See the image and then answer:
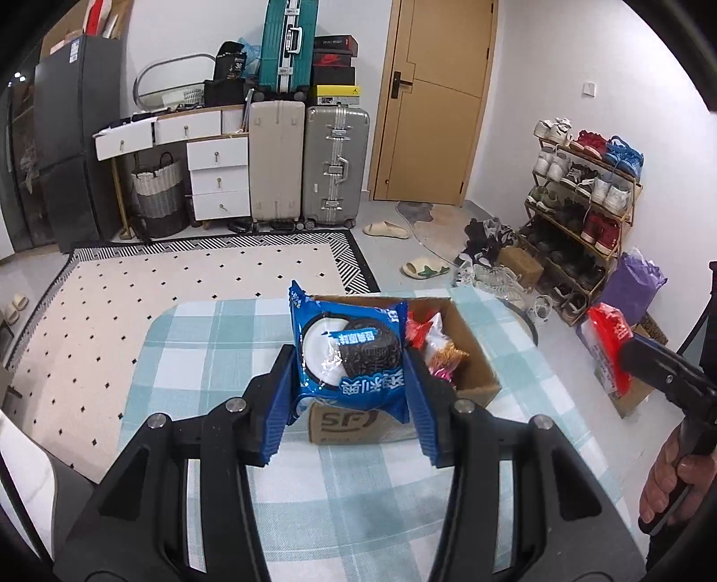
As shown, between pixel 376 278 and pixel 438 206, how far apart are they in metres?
1.403

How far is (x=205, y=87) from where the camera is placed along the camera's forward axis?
106.1 centimetres

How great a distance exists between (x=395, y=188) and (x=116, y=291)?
7.025 feet

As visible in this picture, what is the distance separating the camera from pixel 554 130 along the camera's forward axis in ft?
3.537

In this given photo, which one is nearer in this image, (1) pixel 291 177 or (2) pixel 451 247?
(1) pixel 291 177

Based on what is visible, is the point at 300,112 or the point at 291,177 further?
the point at 291,177

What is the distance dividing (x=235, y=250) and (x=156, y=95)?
1320 mm

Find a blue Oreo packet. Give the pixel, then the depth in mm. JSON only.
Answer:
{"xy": [350, 354], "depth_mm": 108}

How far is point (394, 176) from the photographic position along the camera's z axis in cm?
214.6

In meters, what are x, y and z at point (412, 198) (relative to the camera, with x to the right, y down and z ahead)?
(0.544, -0.726, 2.319)

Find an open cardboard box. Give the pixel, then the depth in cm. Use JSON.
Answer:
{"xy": [475, 363], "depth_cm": 29.6}

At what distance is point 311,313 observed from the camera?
117 mm

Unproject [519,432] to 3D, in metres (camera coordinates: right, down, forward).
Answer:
(0.052, 0.047, 0.064)

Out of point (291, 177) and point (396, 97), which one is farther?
point (396, 97)

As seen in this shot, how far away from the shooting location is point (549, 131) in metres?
1.124

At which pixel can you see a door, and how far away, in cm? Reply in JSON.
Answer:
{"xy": [435, 103], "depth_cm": 180.9}

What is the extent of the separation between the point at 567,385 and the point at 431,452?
1.317 meters

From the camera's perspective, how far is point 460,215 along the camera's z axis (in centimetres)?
224.6

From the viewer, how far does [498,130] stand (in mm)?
1871

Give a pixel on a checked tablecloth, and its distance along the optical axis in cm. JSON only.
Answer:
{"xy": [215, 349], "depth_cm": 37.6}

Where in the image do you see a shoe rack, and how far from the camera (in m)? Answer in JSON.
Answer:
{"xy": [578, 202], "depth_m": 1.156}

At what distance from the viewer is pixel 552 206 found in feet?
4.181

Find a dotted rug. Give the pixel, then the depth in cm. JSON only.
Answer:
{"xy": [179, 278], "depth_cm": 117.3}
